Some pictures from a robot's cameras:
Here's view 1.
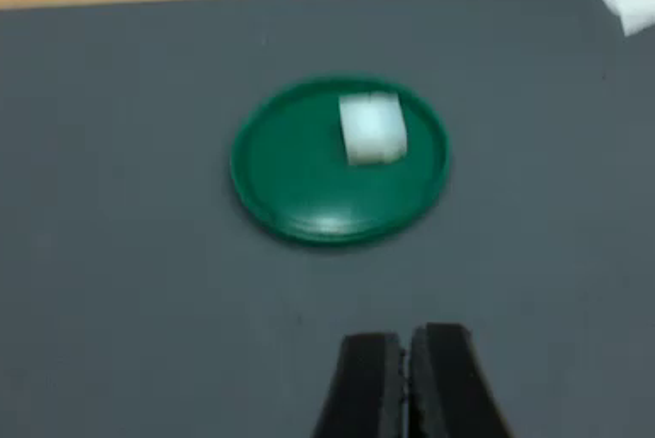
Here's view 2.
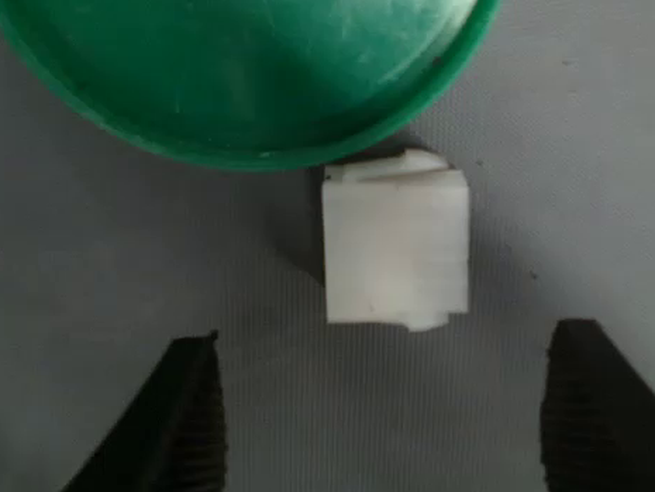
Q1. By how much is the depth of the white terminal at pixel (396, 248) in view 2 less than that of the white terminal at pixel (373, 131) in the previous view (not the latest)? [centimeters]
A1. 27.8cm.

